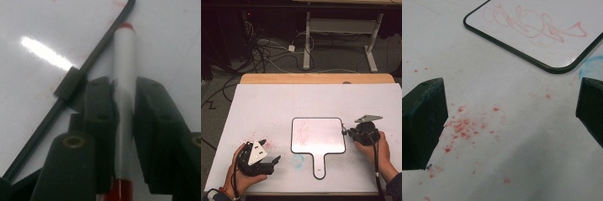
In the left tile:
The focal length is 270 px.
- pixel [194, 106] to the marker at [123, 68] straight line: 4.0 centimetres
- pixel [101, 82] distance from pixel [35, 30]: 5.4 centimetres
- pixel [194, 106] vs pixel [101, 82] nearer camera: pixel [101, 82]
